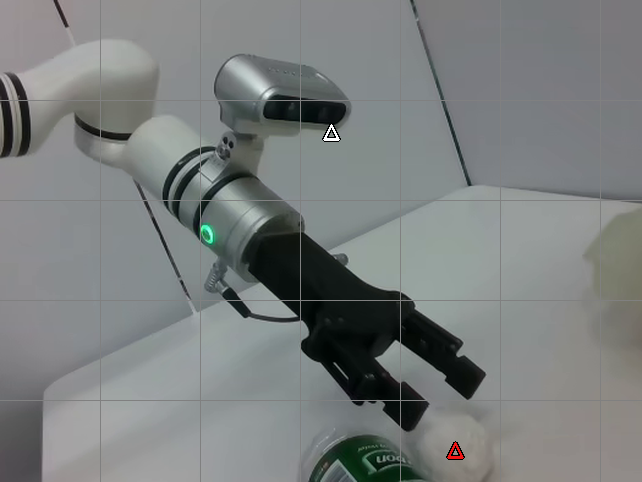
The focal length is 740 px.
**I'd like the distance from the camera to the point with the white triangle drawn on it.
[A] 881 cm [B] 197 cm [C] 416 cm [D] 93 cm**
[D] 93 cm

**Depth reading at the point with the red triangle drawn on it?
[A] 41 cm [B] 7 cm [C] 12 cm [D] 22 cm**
[A] 41 cm

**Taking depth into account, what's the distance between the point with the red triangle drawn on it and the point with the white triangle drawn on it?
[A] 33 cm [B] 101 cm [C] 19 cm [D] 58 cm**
[D] 58 cm

